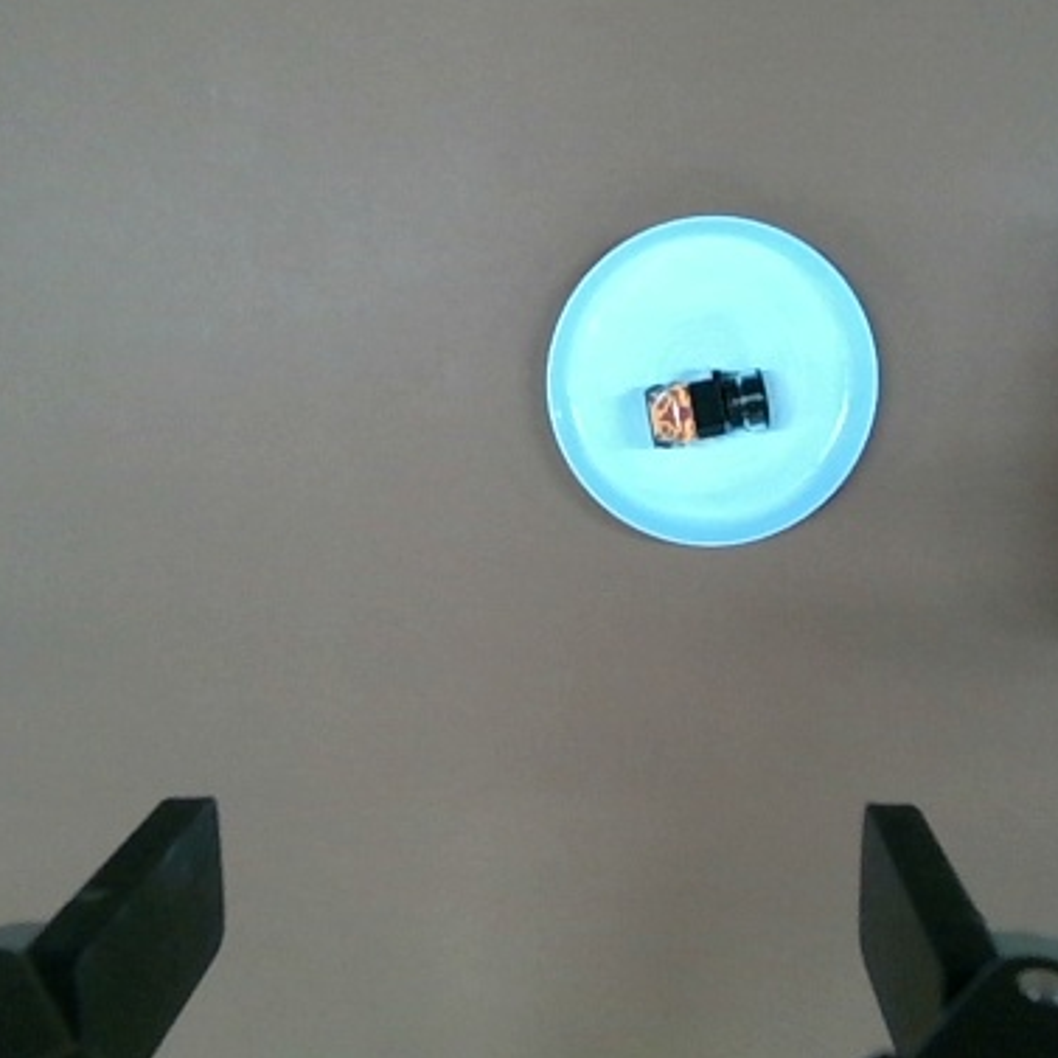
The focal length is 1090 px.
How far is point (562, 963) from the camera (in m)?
0.666
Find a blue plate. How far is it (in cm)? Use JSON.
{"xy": [702, 293], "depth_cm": 61.9}
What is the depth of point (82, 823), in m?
0.666
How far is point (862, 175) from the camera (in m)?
0.616
